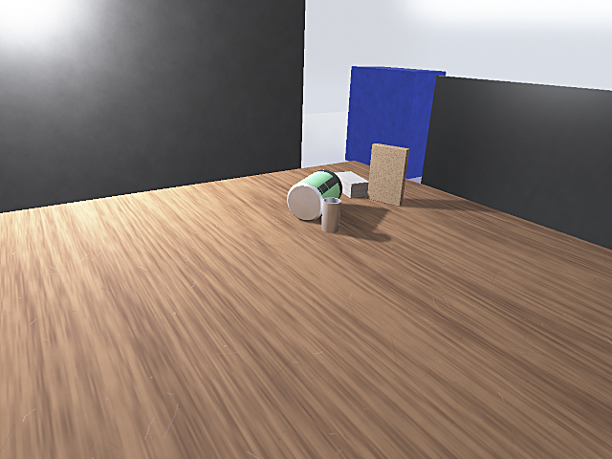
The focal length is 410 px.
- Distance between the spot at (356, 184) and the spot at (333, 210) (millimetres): 201
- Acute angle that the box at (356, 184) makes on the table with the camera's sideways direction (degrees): 68
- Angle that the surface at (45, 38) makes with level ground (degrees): 90
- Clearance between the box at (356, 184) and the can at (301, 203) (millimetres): 57
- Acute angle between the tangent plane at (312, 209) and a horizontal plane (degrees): 90
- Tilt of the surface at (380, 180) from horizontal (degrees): 90
